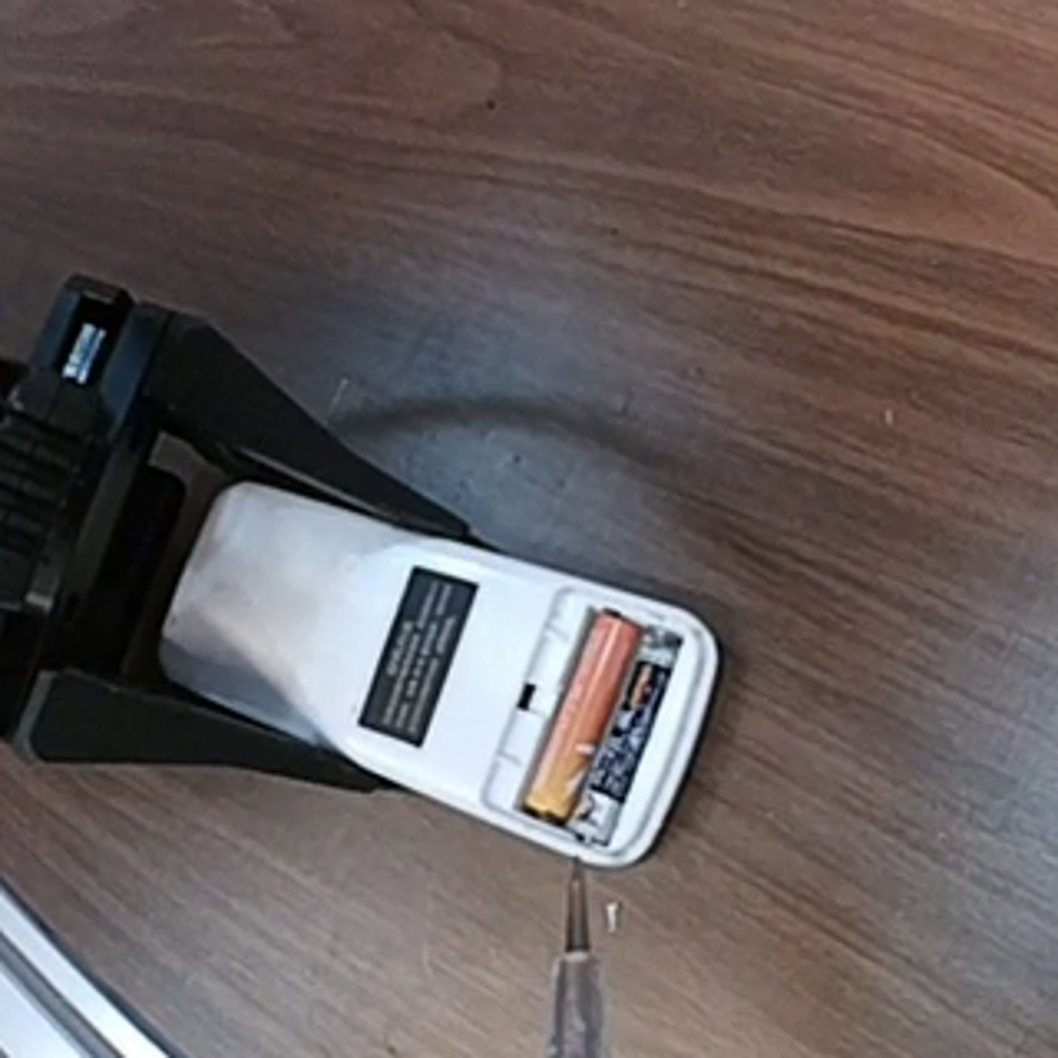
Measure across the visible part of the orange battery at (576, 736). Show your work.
Actual span ≈ 4.3 cm
Endpoints: (546, 816), (622, 619)
Span in pixels = sqrt((622 - 546)^2 + (816 - 619)^2) = 211 px
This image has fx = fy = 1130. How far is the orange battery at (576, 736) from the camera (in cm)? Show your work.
Depth = focal length * actual span / span in pixels = 1130 * 4.3 / 211 = 23.0 cm
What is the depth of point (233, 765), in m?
0.229
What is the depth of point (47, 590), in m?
0.210
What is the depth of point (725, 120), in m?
0.265
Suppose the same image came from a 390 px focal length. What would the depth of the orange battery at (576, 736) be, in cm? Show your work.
Depth = focal length * actual span / span in pixels = 390 * 4.3 / 211 = 7.9 cm
